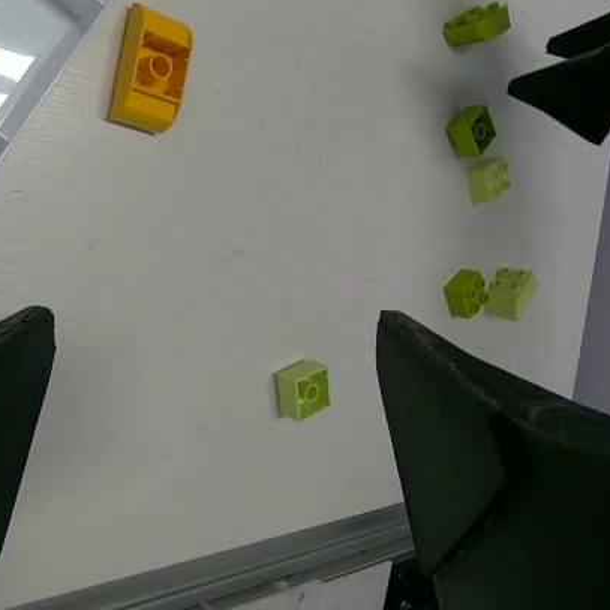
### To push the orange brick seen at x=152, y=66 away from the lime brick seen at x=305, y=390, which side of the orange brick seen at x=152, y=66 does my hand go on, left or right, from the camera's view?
Right.

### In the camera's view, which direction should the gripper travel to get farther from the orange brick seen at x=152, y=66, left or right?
Right.

